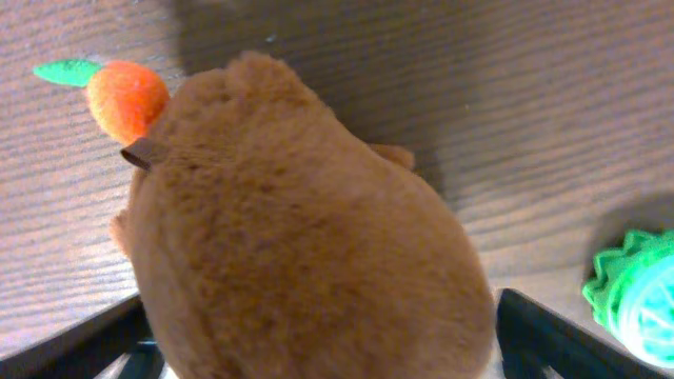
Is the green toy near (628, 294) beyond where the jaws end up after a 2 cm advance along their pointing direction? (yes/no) yes
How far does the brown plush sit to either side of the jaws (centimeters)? left 0.8 cm
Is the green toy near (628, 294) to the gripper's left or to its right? right
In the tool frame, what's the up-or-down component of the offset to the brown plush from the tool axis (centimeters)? up 2.9 cm
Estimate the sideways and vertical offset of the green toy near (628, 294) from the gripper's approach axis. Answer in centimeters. right 11.5 cm; down 2.1 cm
